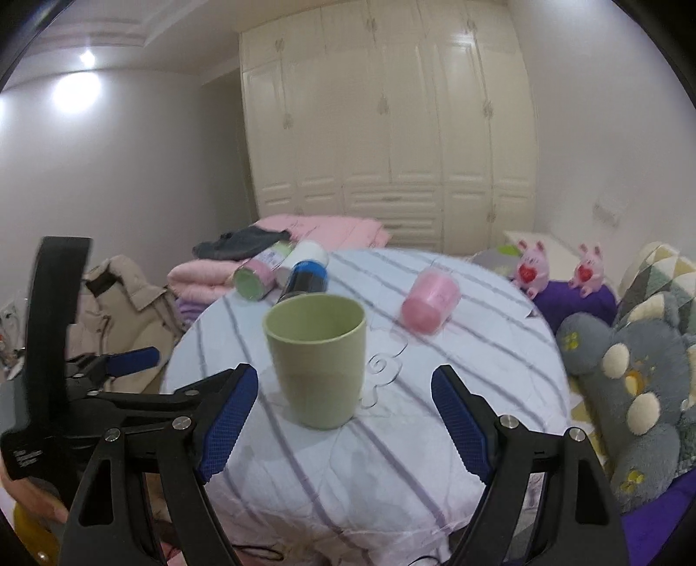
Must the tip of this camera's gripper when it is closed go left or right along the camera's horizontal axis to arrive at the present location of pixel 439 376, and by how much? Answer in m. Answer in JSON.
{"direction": "right", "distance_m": 0.040}

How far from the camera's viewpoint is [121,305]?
2.137 ft

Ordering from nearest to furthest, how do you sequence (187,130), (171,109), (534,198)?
1. (534,198)
2. (171,109)
3. (187,130)

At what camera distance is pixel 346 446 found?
0.198 metres

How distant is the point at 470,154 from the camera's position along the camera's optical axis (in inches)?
63.90

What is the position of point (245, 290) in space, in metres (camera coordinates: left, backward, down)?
(0.170, -0.448, -0.015)

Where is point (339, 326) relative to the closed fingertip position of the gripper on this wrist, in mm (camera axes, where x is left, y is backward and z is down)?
(5, -104, -12)

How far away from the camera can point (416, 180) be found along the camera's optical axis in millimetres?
1841

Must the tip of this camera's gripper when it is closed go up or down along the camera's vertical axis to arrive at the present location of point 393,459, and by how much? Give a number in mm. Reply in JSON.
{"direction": "down", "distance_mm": 90}

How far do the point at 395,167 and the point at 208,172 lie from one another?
92.69 inches

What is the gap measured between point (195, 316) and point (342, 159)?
156.1 cm

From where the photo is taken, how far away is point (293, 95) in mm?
1707

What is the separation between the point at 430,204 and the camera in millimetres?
1903

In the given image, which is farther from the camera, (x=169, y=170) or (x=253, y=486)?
(x=169, y=170)

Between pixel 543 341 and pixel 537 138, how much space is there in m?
2.052

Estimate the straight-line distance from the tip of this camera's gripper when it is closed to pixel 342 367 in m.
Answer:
0.054

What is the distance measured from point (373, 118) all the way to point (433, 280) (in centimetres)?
190.6

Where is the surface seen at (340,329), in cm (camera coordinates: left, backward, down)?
(0.2, -23.3, 2.7)

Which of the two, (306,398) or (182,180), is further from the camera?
(182,180)

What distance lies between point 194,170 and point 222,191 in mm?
555

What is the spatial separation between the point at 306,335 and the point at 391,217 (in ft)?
6.456

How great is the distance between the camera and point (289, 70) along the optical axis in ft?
5.215

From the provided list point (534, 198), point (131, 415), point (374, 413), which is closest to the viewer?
point (131, 415)

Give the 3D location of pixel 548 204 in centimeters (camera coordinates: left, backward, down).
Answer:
(-146.5, -141.9, -67.3)

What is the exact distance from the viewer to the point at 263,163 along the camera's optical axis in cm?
207.5

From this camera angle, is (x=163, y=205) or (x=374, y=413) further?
(x=163, y=205)

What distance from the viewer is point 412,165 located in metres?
1.796
